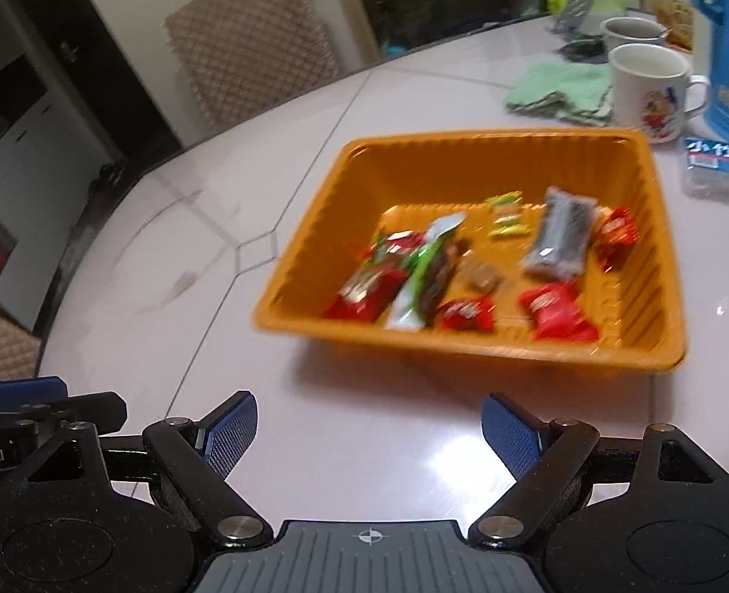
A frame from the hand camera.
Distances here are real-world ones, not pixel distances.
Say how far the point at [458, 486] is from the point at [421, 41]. About 138.7 centimeters.
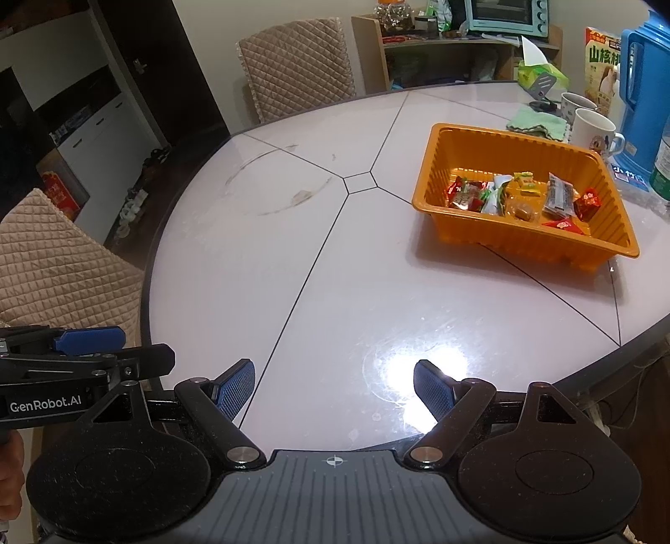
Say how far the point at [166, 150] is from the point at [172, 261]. About 289.0 centimeters.
